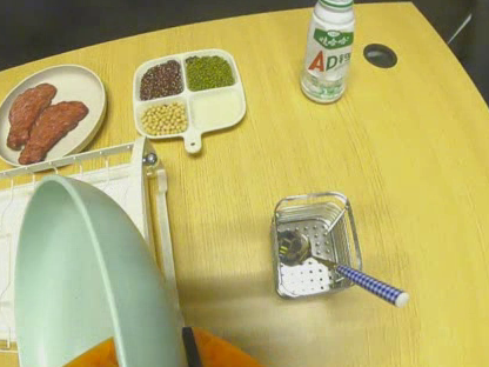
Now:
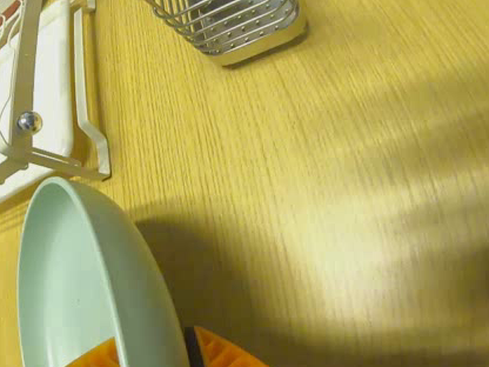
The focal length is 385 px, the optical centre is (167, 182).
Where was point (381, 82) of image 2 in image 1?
[365, 326]
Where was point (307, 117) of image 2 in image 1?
[324, 338]
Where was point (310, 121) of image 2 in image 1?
[325, 340]
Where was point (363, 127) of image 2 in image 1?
[350, 348]
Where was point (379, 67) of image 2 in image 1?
[367, 317]
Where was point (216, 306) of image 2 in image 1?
out of view
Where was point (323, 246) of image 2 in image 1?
out of view
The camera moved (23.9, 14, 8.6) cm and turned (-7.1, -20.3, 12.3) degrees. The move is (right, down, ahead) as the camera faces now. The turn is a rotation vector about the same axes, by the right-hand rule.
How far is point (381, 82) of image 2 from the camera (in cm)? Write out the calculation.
In image 1: (365, 326)
Lens distortion: too large to triangulate
Depth by eye ≈ 18.0 cm
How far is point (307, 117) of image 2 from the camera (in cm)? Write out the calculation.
In image 1: (324, 338)
Lens distortion: too large to triangulate
Depth by eye ≈ 20.4 cm
